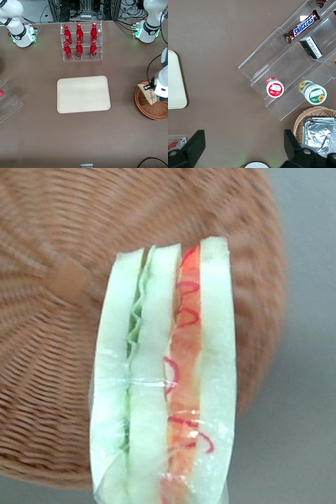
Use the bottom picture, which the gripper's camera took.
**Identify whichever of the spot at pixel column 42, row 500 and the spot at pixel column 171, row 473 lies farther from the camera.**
The spot at pixel column 42, row 500

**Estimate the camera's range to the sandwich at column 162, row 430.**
Roughly 0.141 m

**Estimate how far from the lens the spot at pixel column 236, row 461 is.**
Roughly 0.357 m

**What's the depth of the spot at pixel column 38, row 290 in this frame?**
Roughly 0.333 m

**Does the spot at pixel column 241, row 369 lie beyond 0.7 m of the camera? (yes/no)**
No

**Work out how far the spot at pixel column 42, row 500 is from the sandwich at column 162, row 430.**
Roughly 0.294 m

